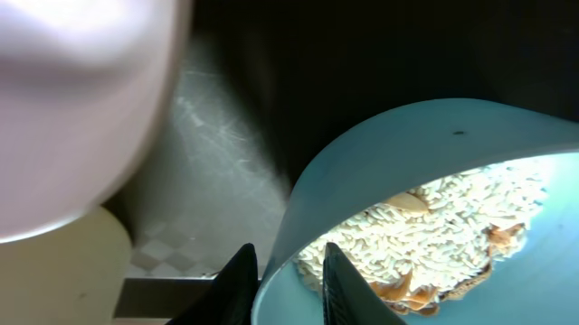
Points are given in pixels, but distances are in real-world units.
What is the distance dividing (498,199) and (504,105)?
30mm

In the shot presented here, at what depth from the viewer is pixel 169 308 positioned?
0.14 m

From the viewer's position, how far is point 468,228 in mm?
98

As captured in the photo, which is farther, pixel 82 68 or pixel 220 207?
pixel 220 207

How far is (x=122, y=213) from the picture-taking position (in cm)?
12.0

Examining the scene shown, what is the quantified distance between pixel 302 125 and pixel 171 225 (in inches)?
2.84

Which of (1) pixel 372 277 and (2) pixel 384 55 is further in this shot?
(1) pixel 372 277

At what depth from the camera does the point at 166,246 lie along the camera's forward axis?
132mm

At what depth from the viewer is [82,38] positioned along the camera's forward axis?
79 mm

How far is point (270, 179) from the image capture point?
0.11m

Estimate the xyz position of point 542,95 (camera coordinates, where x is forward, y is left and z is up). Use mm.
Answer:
(91, -80, 21)

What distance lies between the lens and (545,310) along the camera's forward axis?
9.6 centimetres

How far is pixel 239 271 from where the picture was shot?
72mm

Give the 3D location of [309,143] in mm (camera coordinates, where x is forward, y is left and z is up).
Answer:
(101, -8, 6)

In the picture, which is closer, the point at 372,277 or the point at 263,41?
the point at 263,41

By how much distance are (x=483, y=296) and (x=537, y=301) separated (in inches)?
0.60

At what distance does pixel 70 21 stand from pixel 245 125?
0.06 meters
